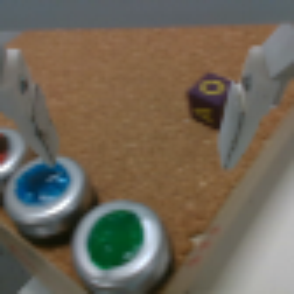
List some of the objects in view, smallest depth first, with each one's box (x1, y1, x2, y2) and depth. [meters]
silver jar green top: [74, 200, 172, 294]; 0.250 m
purple letter cube: [189, 74, 231, 130]; 0.336 m
silver jar red top: [0, 130, 28, 192]; 0.336 m

